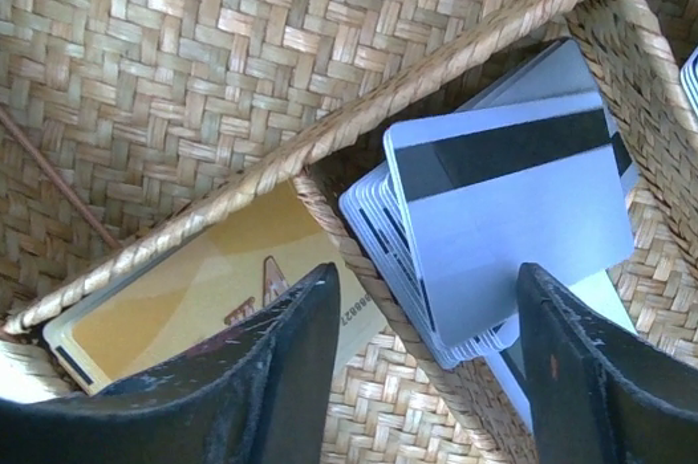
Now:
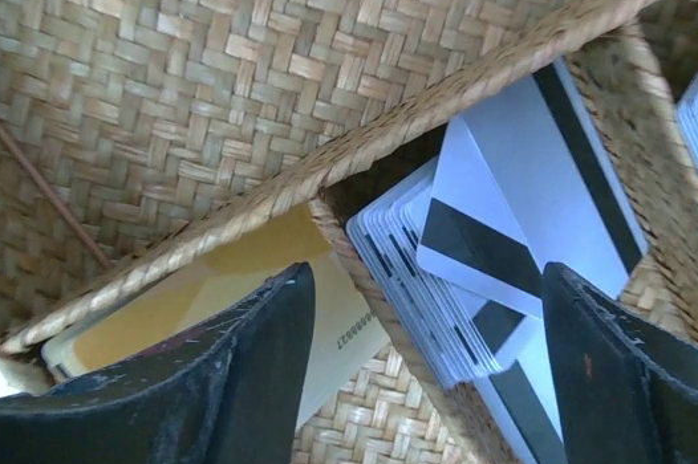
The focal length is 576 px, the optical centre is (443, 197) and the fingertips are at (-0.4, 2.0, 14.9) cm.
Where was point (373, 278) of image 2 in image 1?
[366, 255]
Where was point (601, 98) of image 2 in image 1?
[607, 61]
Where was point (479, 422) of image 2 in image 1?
[487, 397]
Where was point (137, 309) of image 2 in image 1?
[136, 290]
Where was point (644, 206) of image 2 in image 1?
[656, 174]
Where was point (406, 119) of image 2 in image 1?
[394, 90]
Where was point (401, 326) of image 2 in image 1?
[396, 304]
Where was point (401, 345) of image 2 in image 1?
[397, 323]
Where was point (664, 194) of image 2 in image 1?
[674, 161]
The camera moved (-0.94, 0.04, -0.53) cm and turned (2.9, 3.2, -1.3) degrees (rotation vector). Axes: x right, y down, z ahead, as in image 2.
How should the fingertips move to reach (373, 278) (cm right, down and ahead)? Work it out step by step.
Same point in image 1: (366, 255)
Lens distortion: small
With the camera's turn undone = (366, 255) rotated by (-2.9, -3.2, 1.3) degrees = (331, 283)
Disparity in x = 331 - 373 = -42 px
Pixels from centre = 331 - 443 = -112 px
Depth = (focal length · move right - pixels from centre · move ahead) / disparity = (576 · (-0.94) - (-112) · (-0.53)) / (-42) = (-541.44 - 59.36) / (-42) = -600.8 / (-42) = 14.3 cm
Right of the camera = (x - centre x) · depth / focal length = (373 - 443) · 14.3 / 576 = -1.7 cm
Down from the camera = (y - centre y) · depth / focal length = (278 - 197) · 14.3 / 576 = 2.0 cm
Offset = (right, down, depth) - fingertips = (-1.7, 2.0, 14.3) - (-0.4, 2.0, 14.9) = (-1.3, 0.0, -0.6) cm
Between the fingers? yes
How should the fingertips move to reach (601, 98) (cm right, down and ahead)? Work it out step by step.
Same point in image 1: (607, 61)
Lens distortion: small
With the camera's turn undone = (607, 61) rotated by (-2.9, -3.2, 1.3) degrees = (574, 96)
Disparity in x = 574 - 601 = -27 px
Pixels from centre = 574 - 443 = 131 px
Depth = (focal length · move right - pixels from centre · move ahead) / disparity = (576 · (-0.94) - 131 · (-0.53)) / (-27) = (-541.44 - (-69.43)) / (-27) = -472.01 / (-27) = 17.5 cm
Right of the camera = (x - centre x) · depth / focal length = (601 - 443) · 17.5 / 576 = 4.8 cm
Down from the camera = (y - centre y) · depth / focal length = (98 - 197) · 17.5 / 576 = -3.0 cm
Offset = (right, down, depth) - fingertips = (4.8, -3.0, 17.5) - (-0.4, 2.0, 14.9) = (5.2, -5.0, 2.6) cm
Between the fingers? no
